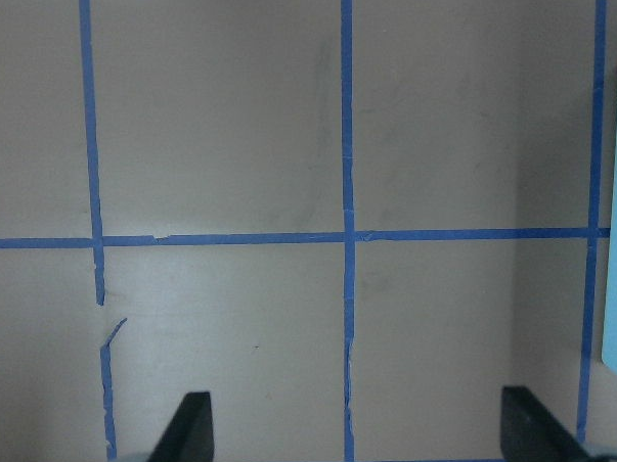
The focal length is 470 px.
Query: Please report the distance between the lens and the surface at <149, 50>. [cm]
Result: The surface at <149, 50> lies at roughly 44.4cm from the camera.
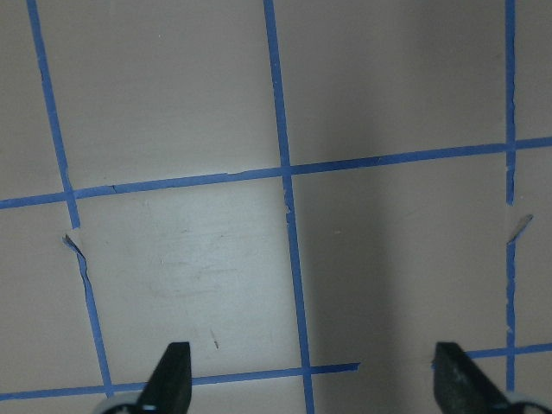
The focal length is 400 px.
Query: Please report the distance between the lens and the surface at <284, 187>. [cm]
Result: The surface at <284, 187> lies at roughly 43.8cm from the camera.
